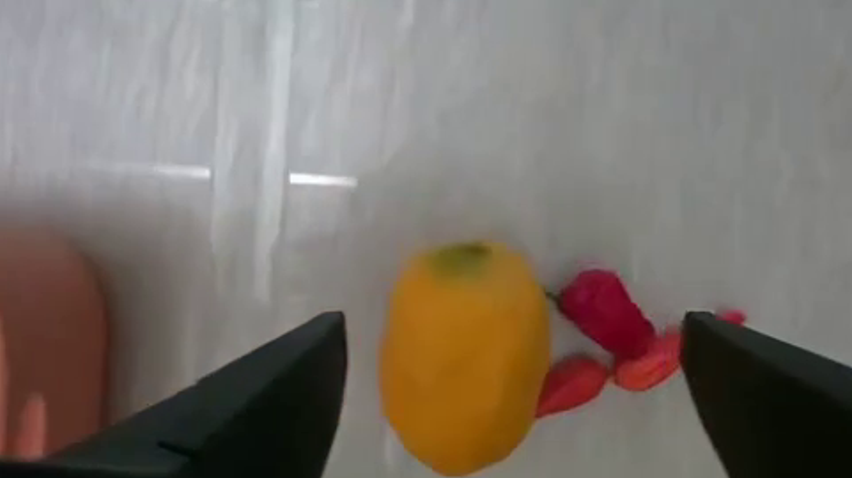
Query: What distance is the dark-red berry at x=606, y=308 from the robot's fingertips (centimeters)? Return JSON.
Result: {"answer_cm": 10.7}
Query: What movement along the gripper's own three axes takes its tips to the yellow-orange fruit at x=461, y=354 (centimeters)? Return JSON. Use signs: + is right and up and forward.
Result: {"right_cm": -1.1, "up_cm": -2.9, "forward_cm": 4.6}
